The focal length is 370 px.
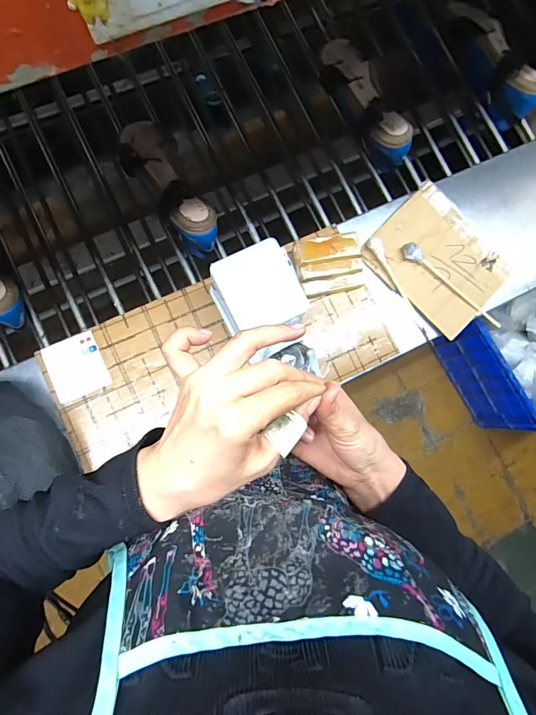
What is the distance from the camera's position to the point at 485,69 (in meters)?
0.697

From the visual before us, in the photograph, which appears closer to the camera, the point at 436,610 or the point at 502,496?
the point at 436,610

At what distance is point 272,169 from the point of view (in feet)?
3.437

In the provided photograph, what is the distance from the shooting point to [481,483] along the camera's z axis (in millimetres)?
1415

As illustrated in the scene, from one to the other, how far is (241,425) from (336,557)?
0.316 ft

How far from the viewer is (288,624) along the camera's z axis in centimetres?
18.1

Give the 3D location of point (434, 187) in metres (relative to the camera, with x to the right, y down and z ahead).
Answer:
(0.274, -0.282, 0.625)

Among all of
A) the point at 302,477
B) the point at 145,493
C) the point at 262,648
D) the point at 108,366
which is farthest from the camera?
the point at 108,366

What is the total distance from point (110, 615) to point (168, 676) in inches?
1.76

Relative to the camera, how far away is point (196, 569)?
0.646 feet

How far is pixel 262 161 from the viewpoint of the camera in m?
1.037

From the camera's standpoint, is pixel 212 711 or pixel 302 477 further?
pixel 302 477

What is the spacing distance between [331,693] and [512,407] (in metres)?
1.309

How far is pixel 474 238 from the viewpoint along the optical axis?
64.0 centimetres

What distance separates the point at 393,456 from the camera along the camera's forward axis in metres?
0.311

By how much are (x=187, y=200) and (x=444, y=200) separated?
42.4 cm

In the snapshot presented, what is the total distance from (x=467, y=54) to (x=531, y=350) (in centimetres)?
83.8

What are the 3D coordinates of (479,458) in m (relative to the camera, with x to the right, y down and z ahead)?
(0.807, 0.387, 1.436)

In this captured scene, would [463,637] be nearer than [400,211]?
Yes

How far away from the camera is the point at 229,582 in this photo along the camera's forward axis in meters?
0.202

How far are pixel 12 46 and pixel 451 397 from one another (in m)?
1.533

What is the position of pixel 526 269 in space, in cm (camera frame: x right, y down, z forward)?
(43.1, -14.7, 62.9)

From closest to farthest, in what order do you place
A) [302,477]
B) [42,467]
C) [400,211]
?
[302,477] < [42,467] < [400,211]
